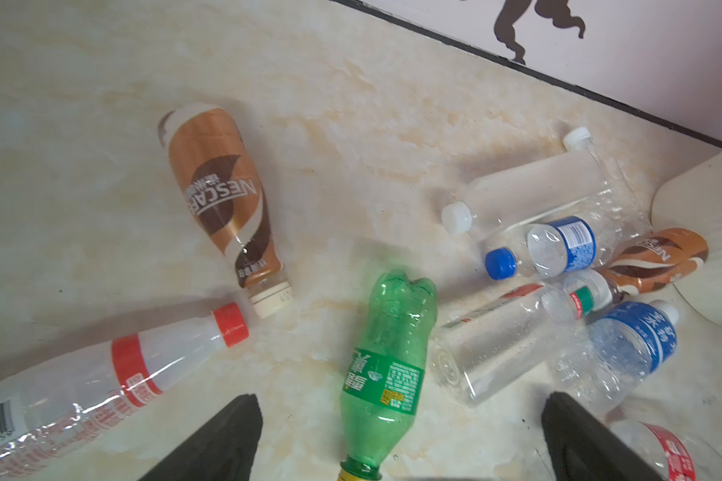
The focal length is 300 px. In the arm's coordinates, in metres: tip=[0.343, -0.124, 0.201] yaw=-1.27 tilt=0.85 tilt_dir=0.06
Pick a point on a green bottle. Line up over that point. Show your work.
Green bottle: pixel (390, 358)
Where the gripper would land: (341, 382)
Gap right in the picture: about 0.033 m
Gap up in the picture: about 0.017 m
Picture right, in the arm's axes = (cos(yaw), sin(yaw)) = (cos(-1.27), sin(-1.27)) = (0.296, -0.955)
Picture up, in the arm's axes = (-sin(yaw), cos(yaw)) = (0.955, 0.296)
Move = gap right * picture right + gap up * picture up = 0.033 * (0.296, -0.955) + 0.017 * (0.955, 0.296) = (0.026, -0.026) m
Goal = tip + move = (0.343, -0.124) + (0.026, -0.026) = (0.369, -0.150) m
Length of the move = sqrt(0.026^2 + (-0.026)^2) = 0.037 m
Lined up to begin with (within 0.02 m)? 0.037 >= 0.02, so no
